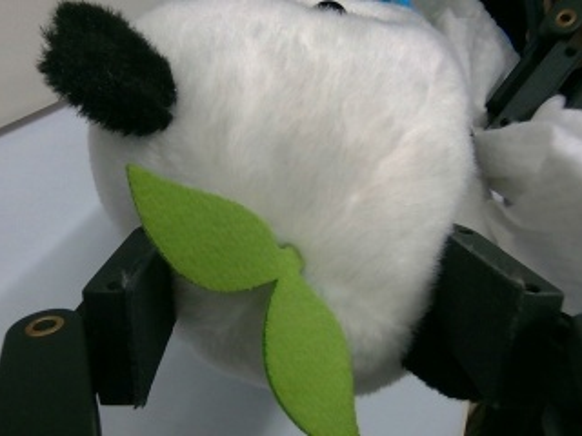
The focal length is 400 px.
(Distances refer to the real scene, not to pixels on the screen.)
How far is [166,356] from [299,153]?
0.559ft

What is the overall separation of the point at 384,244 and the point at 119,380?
0.198ft

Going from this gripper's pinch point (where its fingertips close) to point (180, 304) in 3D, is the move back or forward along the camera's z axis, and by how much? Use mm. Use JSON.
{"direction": "back", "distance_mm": 24}

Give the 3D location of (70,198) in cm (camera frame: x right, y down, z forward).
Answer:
(-13.9, -1.2, 23.8)

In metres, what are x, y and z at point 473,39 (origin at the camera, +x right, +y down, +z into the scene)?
(0.065, -0.064, 0.145)

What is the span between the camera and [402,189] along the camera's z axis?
3.52 inches

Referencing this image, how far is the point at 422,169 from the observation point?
0.092 meters

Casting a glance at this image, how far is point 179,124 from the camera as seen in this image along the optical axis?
77mm

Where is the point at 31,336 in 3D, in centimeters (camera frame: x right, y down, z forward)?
(-4.1, 1.9, 5.9)

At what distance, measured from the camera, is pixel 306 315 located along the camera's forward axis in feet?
0.228

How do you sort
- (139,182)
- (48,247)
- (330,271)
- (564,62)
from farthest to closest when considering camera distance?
(48,247)
(564,62)
(330,271)
(139,182)

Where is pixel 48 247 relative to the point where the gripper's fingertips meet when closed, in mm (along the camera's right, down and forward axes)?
(-141, 10, 103)

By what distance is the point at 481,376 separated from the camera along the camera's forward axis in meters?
0.077

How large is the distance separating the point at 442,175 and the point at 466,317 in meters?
0.033

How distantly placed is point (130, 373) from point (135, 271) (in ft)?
0.060

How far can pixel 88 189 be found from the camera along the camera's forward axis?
0.245 metres

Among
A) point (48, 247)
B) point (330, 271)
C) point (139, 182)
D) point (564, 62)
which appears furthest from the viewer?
point (48, 247)

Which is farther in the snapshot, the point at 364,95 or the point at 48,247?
the point at 48,247

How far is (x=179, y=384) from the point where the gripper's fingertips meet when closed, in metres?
0.127

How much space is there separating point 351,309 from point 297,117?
0.145 ft

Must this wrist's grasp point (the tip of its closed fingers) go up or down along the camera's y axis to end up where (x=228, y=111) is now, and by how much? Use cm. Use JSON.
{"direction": "up", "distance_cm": 2.9}

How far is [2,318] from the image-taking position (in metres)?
0.190

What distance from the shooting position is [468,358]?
0.080 metres

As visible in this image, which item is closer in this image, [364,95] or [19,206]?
[364,95]

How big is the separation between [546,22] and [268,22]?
0.398 feet

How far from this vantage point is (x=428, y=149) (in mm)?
92

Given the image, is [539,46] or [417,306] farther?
[539,46]
